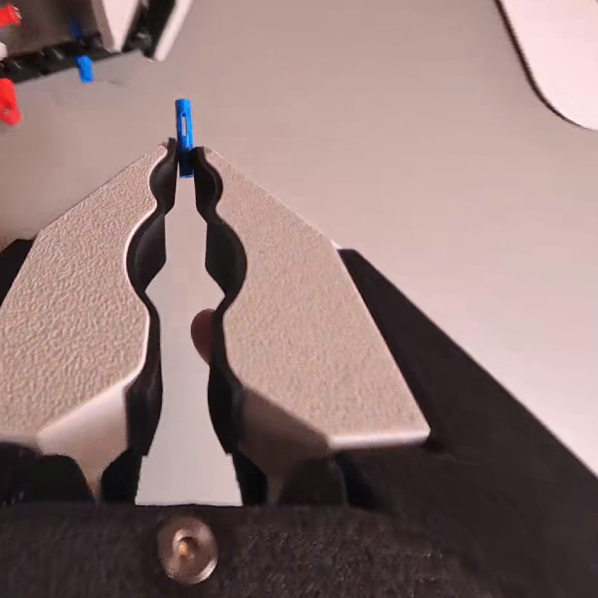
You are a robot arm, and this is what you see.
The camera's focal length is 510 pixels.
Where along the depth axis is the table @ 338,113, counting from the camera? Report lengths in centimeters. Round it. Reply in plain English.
From the lens, the table @ 338,113 is about 23 centimeters away.
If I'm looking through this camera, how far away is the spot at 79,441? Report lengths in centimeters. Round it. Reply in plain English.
The spot at 79,441 lies at roughly 7 centimeters from the camera.
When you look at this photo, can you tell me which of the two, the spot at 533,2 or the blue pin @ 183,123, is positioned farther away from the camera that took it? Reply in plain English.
Of the spot at 533,2 and the blue pin @ 183,123, the one farther from the camera is the spot at 533,2.
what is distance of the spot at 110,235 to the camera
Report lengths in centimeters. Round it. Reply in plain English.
From the lens, the spot at 110,235 is about 9 centimeters away.
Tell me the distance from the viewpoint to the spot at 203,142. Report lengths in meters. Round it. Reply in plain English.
The z-distance from the camera to the spot at 203,142 is 0.20 meters.
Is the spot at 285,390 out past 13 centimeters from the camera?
no
